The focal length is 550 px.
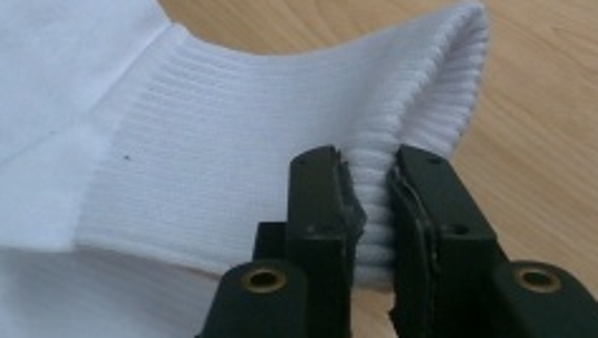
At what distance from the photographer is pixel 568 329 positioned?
60 millimetres

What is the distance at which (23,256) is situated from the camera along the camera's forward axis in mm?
185

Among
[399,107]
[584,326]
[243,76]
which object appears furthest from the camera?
[243,76]

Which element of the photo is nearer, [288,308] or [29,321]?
[288,308]

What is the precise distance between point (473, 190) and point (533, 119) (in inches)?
1.61

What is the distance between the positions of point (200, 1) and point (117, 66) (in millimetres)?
91

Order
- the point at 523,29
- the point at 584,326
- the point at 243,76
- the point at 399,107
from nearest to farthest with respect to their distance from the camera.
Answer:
the point at 584,326
the point at 399,107
the point at 243,76
the point at 523,29

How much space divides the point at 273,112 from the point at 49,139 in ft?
0.237

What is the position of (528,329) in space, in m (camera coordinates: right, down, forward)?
(0.026, 0.018, 0.060)

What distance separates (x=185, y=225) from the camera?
14.2 centimetres

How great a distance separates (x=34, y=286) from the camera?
0.181 m

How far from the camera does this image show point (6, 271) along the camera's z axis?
18.4 centimetres

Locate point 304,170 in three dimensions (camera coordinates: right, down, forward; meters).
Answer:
(0.001, 0.000, 0.094)

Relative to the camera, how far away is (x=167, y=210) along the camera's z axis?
14.7cm

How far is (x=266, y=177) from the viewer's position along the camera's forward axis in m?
0.147

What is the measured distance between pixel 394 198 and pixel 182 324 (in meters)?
0.103

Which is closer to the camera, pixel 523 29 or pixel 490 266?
pixel 490 266

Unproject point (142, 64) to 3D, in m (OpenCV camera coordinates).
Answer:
(-0.051, -0.034, 0.181)

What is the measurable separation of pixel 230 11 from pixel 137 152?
0.115 meters

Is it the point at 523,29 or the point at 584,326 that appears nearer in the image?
the point at 584,326

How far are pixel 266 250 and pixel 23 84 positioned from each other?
5.46 inches

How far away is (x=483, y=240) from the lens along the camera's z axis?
0.238 ft

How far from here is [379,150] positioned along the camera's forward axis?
0.095 m
